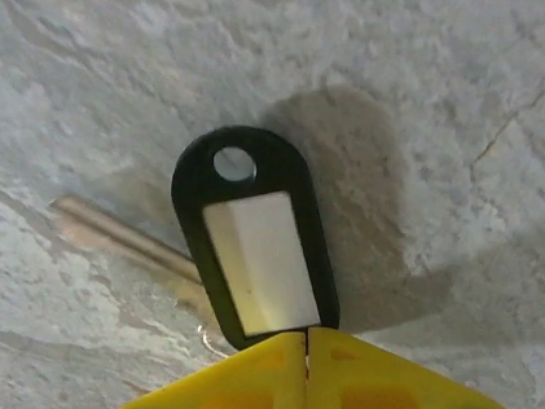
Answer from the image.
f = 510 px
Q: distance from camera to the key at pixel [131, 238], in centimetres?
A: 9.3
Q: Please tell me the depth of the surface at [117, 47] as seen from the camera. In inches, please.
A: 2.9
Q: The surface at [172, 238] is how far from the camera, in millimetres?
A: 92
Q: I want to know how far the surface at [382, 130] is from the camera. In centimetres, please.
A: 7.5
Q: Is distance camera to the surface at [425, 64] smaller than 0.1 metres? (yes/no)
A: Yes
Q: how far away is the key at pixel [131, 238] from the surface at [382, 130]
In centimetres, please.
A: 4.9
